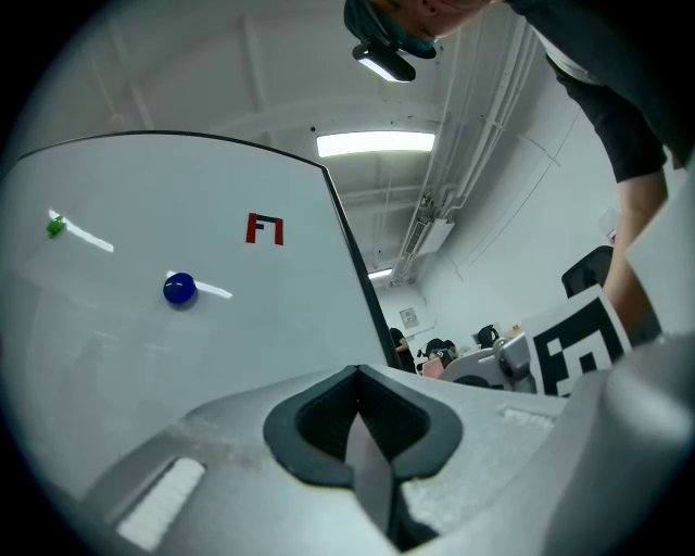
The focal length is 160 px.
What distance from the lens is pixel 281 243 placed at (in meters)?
0.19

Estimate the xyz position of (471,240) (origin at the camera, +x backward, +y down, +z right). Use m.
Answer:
(-2.533, -0.762, 2.141)

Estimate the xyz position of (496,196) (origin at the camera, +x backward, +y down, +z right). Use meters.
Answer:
(-1.785, -1.278, 2.116)

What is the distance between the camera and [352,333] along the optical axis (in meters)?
0.18

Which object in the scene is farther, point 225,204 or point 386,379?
point 225,204

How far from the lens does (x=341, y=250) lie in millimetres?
250

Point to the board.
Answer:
(163, 325)

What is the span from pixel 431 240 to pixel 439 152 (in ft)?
5.07

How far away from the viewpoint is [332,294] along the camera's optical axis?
0.20m

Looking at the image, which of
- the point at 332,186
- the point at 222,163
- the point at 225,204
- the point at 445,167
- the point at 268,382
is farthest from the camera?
the point at 445,167

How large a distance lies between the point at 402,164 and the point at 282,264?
281.0 cm

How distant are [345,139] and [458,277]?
125.09 inches

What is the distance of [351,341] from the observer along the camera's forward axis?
17.5 cm

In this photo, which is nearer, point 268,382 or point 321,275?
point 268,382

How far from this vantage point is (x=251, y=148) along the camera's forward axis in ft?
0.94

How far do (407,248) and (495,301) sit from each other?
1917 millimetres

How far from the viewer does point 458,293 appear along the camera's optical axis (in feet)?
10.40

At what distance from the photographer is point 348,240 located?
0.27 meters
